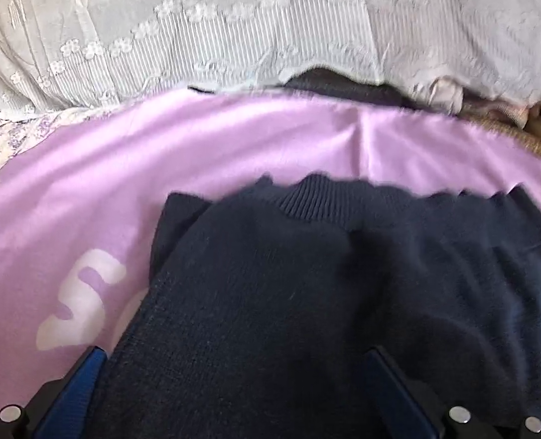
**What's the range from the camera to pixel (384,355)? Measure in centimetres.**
~9.3cm

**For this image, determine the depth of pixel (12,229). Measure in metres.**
~0.186m

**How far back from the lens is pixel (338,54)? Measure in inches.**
~17.6in

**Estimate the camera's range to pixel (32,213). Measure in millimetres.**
~199mm

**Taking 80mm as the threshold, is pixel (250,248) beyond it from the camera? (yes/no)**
yes

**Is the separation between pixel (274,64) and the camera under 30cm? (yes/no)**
no

